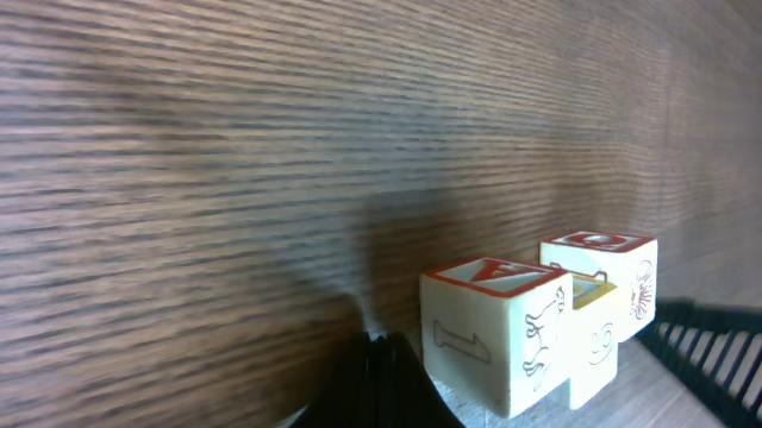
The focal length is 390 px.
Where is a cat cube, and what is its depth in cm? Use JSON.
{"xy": [495, 302], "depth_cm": 8.7}
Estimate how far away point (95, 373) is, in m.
0.066
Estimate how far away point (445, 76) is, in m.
0.110
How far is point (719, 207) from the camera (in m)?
0.290
